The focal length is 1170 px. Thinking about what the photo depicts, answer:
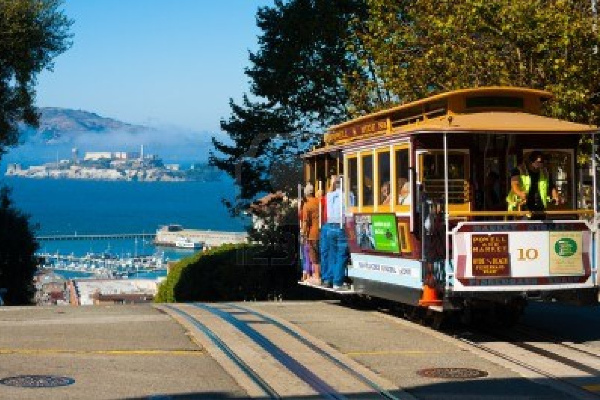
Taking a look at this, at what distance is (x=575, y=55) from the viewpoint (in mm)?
25282

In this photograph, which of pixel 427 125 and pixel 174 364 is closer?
pixel 174 364

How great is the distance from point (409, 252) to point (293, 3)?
29932 mm

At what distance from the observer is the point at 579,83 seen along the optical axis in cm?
2525

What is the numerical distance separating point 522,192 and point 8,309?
9.44m

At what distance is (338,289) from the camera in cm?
2019

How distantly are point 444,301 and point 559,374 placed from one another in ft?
9.21

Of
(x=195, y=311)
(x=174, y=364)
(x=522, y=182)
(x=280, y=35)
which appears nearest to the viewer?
(x=174, y=364)

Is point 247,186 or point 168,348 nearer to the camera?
point 168,348

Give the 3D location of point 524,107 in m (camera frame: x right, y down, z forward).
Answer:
(3.33, -1.38, 17.33)

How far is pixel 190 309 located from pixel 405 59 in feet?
41.2

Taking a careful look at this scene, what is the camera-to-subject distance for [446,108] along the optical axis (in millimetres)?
16860

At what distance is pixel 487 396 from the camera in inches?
460

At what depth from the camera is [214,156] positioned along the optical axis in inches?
2007

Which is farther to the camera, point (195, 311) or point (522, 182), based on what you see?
point (195, 311)

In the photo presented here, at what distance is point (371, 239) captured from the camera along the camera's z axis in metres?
18.5

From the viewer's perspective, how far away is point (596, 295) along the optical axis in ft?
52.2

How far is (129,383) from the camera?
1205 cm

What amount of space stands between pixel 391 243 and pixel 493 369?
4.37 m

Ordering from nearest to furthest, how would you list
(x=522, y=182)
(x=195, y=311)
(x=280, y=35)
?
(x=522, y=182) → (x=195, y=311) → (x=280, y=35)

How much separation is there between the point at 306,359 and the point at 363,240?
17.5 ft

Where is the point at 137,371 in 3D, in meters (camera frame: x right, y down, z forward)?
(-1.78, 1.89, 12.81)

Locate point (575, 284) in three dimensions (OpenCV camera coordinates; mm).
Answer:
(3734, 1150, 15837)
